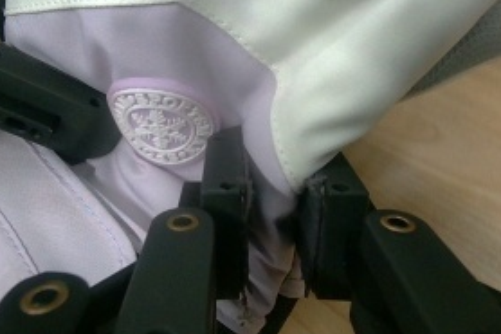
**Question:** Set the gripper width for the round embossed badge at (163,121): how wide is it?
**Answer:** 22 millimetres.

